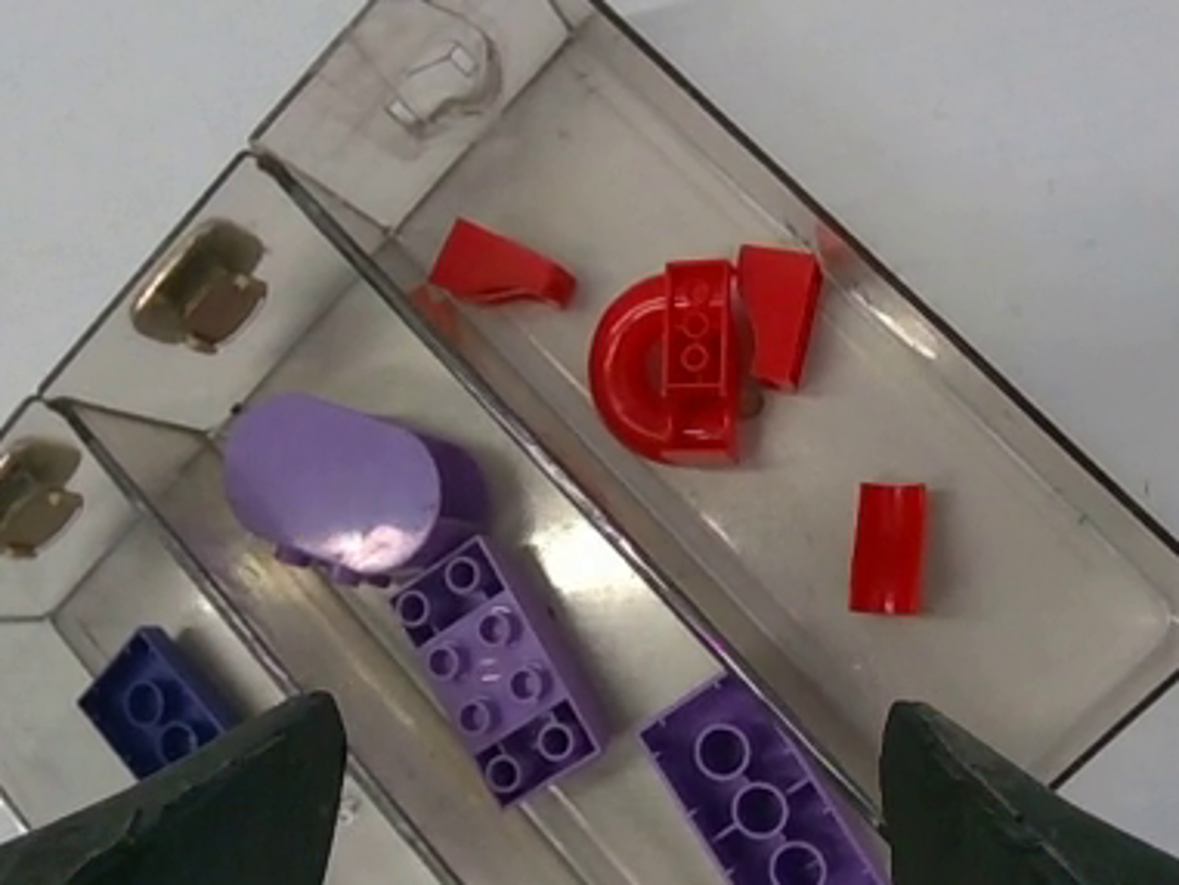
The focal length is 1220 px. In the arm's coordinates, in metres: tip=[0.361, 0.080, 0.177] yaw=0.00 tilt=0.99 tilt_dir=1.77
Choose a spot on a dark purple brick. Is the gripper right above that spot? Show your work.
Dark purple brick: pixel (762, 818)
Where the gripper would land: (783, 706)
Gap right in the image ≈ -0.011 m
Gap up in the image ≈ -0.027 m
Image right, in the arm's axes = (cos(yaw), sin(yaw)) = (cos(0.00), sin(0.00)) = (1.000, 0.000)
Image up, in the arm's axes = (-sin(yaw), cos(yaw)) = (0.000, 1.000)
Move = gap right * image right + gap up * image up = -0.011 * (1.000, 0.000) + (-0.027) * (0.000, 1.000) = (-0.011, -0.027) m
Target = tip + move = (0.361, 0.080) + (-0.011, -0.027) = (0.350, 0.053) m
Distance to move = sqrt((-0.011)^2 + (-0.027)^2) = 0.029 m
Lined up (within 0.02 m)? 0.029 >= 0.02, so no
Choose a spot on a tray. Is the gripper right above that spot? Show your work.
Tray: pixel (1028, 583)
Where the gripper would land: (783, 706)
Gap right in the image ≈ 0.050 m
Gap up in the image ≈ 0.029 m
Image right, in the arm's axes = (cos(yaw), sin(yaw)) = (cos(0.00), sin(0.00)) = (1.000, 0.000)
Image up, in the arm's axes = (-sin(yaw), cos(yaw)) = (0.000, 1.000)
Move = gap right * image right + gap up * image up = 0.050 * (1.000, 0.000) + 0.029 * (0.000, 1.000) = (0.050, 0.029) m
Target = tip + move = (0.361, 0.080) + (0.050, 0.029) = (0.411, 0.109) m
Distance to move = sqrt(0.050^2 + 0.029^2) = 0.058 m
Lined up (within 0.02 m)? 0.058 >= 0.02, so no
